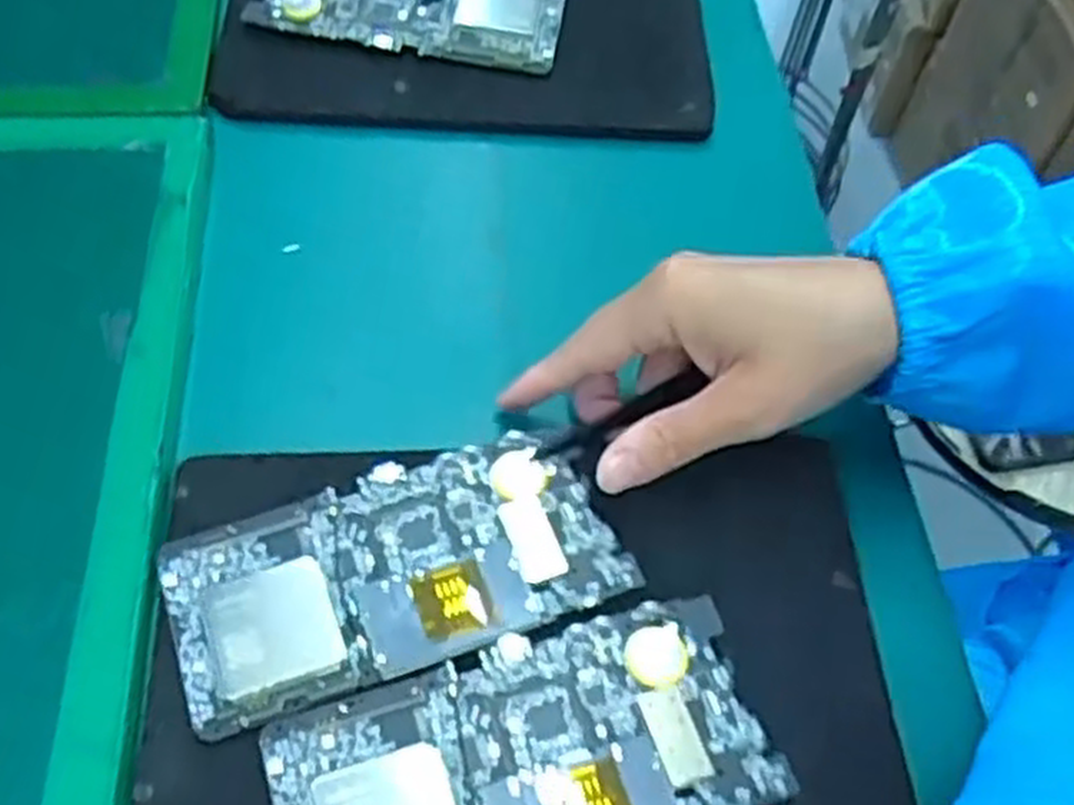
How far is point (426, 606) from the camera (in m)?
0.351
